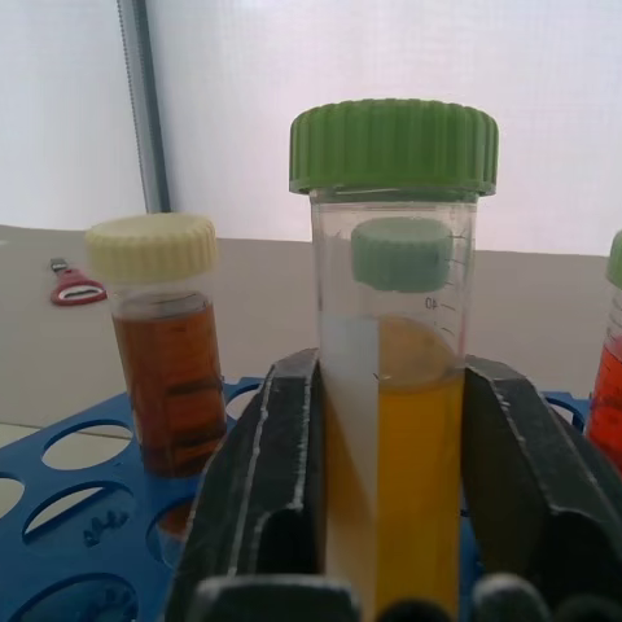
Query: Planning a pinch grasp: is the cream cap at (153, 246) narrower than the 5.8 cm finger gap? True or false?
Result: true
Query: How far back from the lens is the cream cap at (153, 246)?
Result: approximately 12.8 cm
